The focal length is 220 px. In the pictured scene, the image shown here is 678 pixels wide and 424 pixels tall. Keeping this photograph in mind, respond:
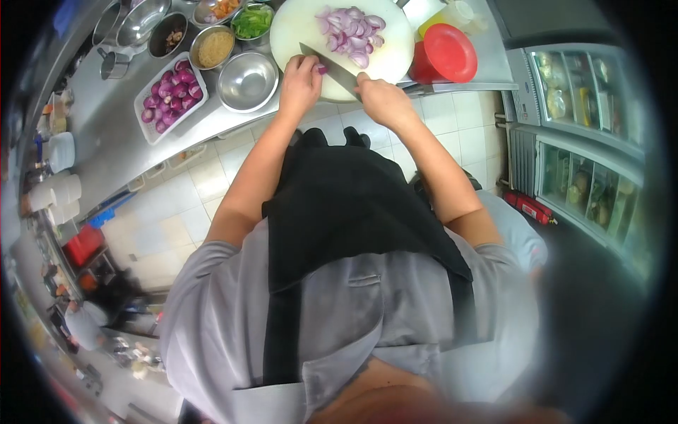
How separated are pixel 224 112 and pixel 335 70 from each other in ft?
1.193

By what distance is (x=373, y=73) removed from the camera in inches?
17.52

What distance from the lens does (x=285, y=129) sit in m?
0.415

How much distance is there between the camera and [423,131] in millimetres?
328

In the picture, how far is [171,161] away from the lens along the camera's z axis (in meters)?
1.117

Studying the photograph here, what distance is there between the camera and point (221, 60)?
1.429 feet

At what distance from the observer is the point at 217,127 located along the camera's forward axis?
1.911 ft

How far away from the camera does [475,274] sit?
0.609 feet

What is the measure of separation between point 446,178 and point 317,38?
16.89 inches

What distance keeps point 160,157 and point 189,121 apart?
188 mm

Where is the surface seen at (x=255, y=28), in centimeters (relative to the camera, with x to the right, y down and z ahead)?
(-19.3, -45.2, 40.2)

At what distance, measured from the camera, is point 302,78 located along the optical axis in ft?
1.246

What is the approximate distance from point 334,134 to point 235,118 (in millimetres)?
855

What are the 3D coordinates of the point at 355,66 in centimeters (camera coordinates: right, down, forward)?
(6.0, -32.1, 43.6)

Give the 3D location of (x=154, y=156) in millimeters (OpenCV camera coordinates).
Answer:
(-658, -173, 600)

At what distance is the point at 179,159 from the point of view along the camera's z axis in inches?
44.91

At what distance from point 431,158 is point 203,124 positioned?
25.43 inches
